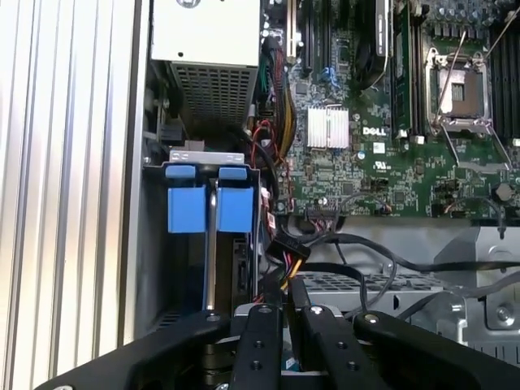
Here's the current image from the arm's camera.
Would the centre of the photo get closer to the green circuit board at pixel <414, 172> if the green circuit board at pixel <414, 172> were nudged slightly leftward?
yes
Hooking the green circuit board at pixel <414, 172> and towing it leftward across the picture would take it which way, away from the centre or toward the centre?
toward the centre
